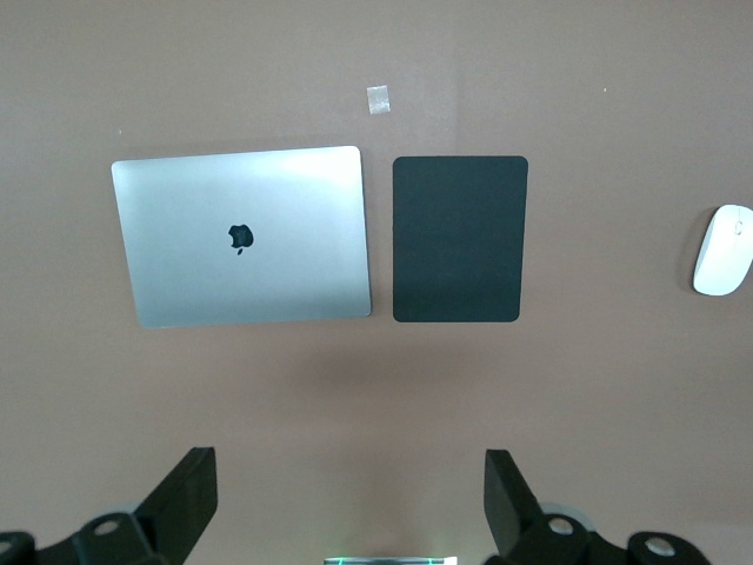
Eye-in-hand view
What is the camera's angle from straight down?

12 deg

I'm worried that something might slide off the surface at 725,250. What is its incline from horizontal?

8 deg

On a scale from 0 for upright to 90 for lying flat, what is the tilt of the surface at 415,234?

90 deg

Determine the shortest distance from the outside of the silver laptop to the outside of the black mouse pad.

3 cm

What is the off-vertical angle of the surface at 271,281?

89 deg

